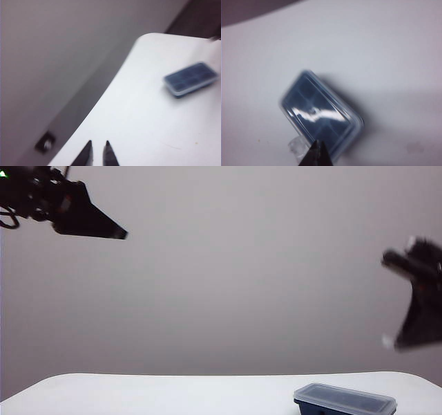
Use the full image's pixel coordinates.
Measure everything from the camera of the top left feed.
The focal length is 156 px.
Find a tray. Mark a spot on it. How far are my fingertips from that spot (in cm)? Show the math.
Where the fingertips would meet: pixel (97, 146), depth ≈ 9.5 cm
Tray: pixel (190, 79), depth ≈ 38.2 cm
Forward = object depth - fingertip depth = 38.2 - 9.5 = 28.7 cm
Right of the fingertips ≈ 19.7 cm
Down from the fingertips ≈ -4.9 cm
Straight-line distance = √(forward² + right² + down²) = √(28.7² + 19.7² + (-4.9)²) = 35.2 cm
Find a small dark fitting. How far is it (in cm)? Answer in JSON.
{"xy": [45, 143], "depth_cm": 74.9}
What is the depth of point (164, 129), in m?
0.348
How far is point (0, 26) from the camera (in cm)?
46.1
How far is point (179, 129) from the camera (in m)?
0.340
